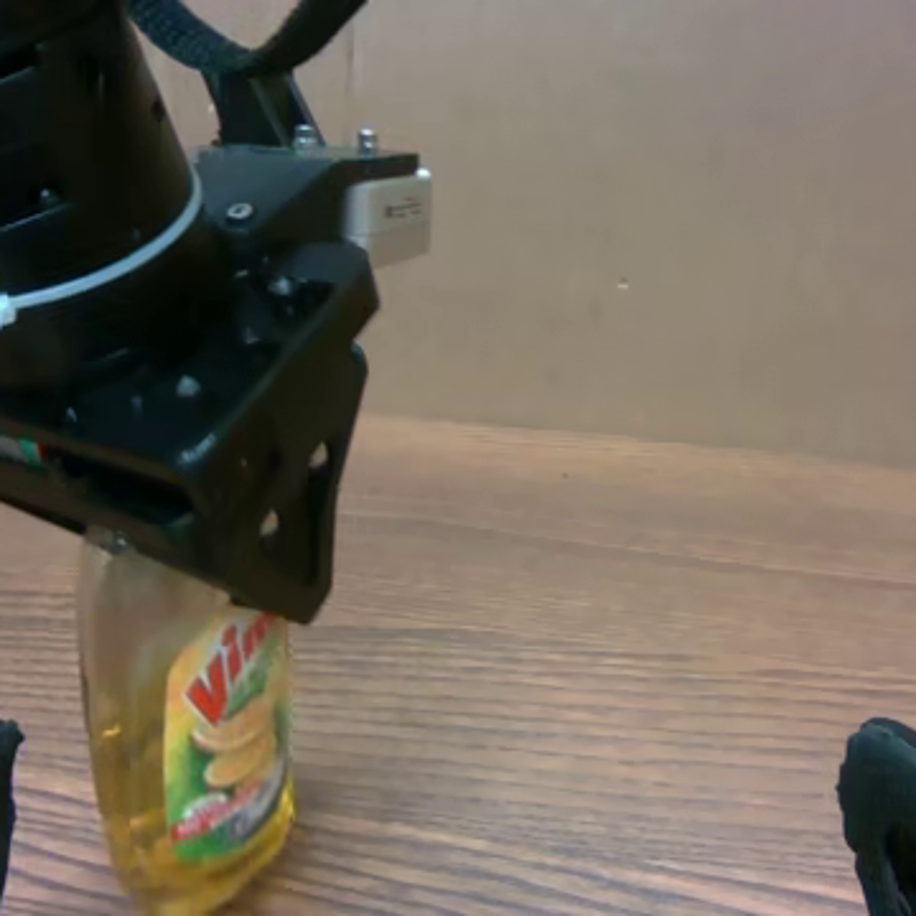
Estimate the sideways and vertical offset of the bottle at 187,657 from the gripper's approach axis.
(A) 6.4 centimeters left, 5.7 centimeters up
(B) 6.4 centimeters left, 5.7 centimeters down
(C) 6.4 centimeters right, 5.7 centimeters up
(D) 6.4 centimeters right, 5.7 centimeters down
(B) 6.4 centimeters left, 5.7 centimeters down
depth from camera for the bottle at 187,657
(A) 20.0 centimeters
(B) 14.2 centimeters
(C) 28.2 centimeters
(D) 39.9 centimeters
(A) 20.0 centimeters
